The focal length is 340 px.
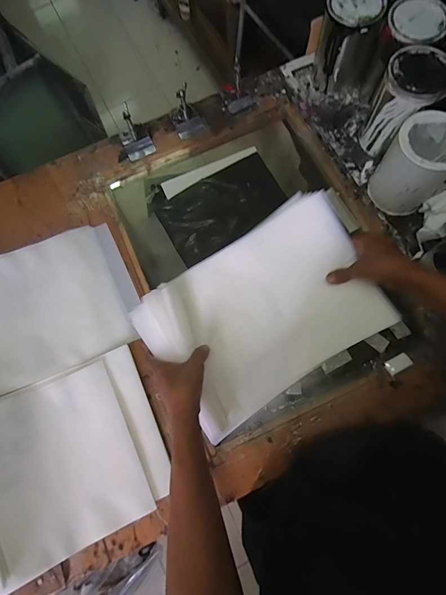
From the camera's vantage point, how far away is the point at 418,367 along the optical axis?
57.3 cm

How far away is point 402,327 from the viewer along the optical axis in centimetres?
59.4

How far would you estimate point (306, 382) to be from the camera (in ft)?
1.914

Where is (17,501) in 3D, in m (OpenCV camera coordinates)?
(-0.294, 0.291, 0.481)

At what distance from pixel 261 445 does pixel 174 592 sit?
0.831 feet

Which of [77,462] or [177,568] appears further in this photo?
[77,462]

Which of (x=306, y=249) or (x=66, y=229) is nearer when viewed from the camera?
(x=306, y=249)

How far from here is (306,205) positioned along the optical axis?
54.5 cm

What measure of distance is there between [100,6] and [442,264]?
2.059 m

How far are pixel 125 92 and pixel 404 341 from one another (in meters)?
1.821

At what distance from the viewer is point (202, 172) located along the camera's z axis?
69.5 centimetres

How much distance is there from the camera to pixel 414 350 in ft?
1.901

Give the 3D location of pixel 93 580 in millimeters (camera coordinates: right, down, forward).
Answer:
(-256, 561, 669)

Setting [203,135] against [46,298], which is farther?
[203,135]

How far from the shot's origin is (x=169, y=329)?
20.86 inches

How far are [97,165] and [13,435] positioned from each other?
528mm

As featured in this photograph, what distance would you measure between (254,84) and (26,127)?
3.017 feet

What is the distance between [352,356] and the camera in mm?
588

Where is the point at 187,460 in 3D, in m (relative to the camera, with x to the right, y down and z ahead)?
(-0.045, 0.203, 0.421)

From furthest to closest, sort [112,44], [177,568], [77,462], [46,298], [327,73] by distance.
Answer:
[112,44] > [327,73] > [46,298] > [77,462] > [177,568]

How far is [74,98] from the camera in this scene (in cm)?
157.3

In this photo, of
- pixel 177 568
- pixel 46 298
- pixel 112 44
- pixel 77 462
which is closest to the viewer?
pixel 177 568

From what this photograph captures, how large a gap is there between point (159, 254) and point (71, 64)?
147.8 cm
